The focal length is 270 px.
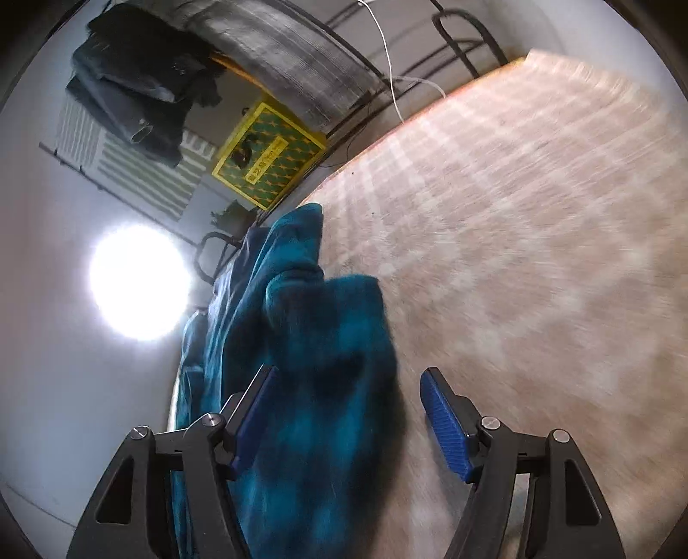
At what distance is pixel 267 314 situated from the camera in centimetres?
16.8

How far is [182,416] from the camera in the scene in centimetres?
31.7

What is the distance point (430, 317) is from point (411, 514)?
0.322ft

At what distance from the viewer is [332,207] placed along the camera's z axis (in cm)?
29.5

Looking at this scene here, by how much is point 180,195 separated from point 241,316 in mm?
1049

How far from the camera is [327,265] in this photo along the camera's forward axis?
0.784 feet

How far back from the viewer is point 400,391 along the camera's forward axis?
0.125 metres

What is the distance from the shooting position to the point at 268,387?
0.101 metres

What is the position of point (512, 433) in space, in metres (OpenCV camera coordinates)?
(0.051, 0.042, 0.062)

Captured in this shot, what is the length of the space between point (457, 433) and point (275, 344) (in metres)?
0.122

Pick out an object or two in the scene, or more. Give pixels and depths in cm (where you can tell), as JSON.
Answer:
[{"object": "white cable", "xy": [387, 56]}, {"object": "bright lamp", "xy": [137, 282], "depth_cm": 63.0}]

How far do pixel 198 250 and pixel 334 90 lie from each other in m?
0.983

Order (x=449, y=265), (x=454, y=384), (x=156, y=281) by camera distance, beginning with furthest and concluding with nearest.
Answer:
(x=156, y=281)
(x=449, y=265)
(x=454, y=384)

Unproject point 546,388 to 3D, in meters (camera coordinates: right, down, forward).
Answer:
(0.074, 0.033, 0.073)

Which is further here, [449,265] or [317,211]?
[317,211]

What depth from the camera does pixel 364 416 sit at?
0.117 m

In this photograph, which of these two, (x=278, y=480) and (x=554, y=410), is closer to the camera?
(x=554, y=410)

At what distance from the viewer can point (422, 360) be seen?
4.91 inches
